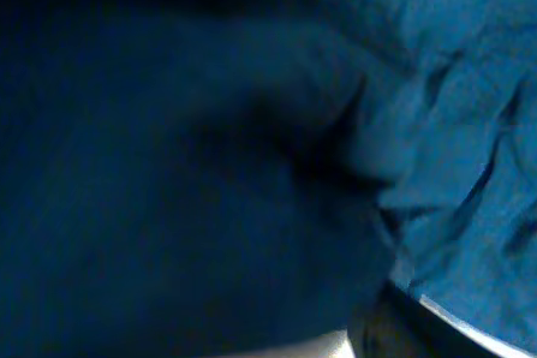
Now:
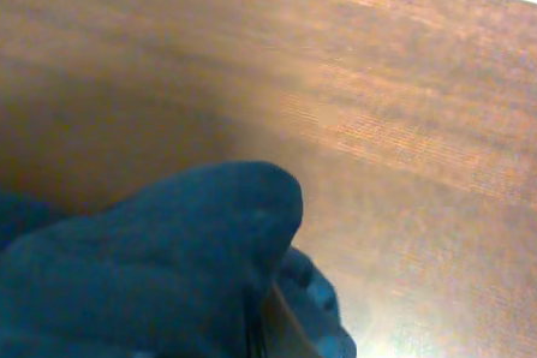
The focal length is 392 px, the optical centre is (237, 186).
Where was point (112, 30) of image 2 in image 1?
out of view
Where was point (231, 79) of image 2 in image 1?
out of view
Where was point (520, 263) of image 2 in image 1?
out of view
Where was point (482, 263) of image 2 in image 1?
out of view
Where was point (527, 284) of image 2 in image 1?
out of view
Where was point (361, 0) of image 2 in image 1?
out of view
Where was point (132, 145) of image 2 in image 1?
out of view
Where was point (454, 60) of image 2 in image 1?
out of view
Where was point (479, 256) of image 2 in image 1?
out of view
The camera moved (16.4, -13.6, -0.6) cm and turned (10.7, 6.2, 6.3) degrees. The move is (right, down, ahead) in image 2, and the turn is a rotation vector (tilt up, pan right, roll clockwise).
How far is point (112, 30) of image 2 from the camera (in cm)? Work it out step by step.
In image 1: out of view, so can't triangulate
Depth by eye ≈ 31.9 cm
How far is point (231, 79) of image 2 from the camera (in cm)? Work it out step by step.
In image 1: out of view, so can't triangulate
Depth by eye ≈ 30.8 cm
